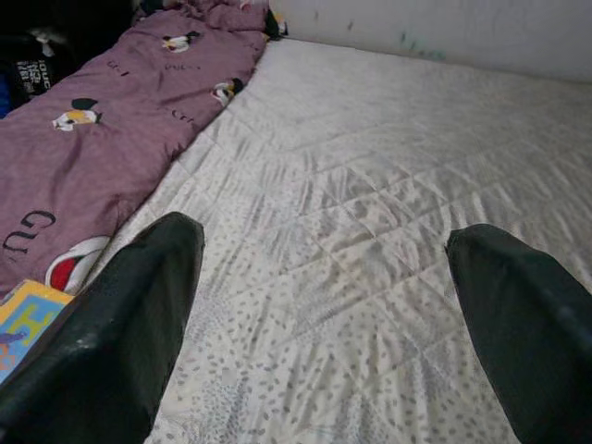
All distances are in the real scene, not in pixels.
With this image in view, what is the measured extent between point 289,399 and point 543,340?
40.5cm

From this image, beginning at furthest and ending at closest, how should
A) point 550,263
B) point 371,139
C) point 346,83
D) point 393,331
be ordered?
point 346,83 > point 371,139 > point 393,331 > point 550,263

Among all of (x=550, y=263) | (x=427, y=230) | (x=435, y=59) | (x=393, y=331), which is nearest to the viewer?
(x=550, y=263)

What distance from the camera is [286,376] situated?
0.441 metres

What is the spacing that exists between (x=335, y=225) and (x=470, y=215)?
25.8 centimetres

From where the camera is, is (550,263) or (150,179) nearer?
(550,263)

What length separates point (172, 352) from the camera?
81mm

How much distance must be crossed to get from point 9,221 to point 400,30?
1231 millimetres

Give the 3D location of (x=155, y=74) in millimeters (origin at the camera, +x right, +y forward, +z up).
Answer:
(-362, 959, 367)

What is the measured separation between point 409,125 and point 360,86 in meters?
0.232

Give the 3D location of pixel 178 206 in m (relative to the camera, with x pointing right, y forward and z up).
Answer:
(-0.204, 0.646, 0.019)

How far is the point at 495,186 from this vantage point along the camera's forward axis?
76.3 centimetres

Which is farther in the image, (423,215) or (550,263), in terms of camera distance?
(423,215)

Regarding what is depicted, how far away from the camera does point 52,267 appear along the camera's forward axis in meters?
0.504

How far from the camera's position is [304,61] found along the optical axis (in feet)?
3.884

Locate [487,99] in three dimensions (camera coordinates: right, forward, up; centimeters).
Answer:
(55.2, 108.5, 34.2)

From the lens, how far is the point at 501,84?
118.0cm

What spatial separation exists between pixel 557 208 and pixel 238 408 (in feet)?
2.262

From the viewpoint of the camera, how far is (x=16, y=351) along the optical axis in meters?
0.423

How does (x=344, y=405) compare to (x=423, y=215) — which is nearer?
(x=344, y=405)

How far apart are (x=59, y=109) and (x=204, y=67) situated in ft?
1.205

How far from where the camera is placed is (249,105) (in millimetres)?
935

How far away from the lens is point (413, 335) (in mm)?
495
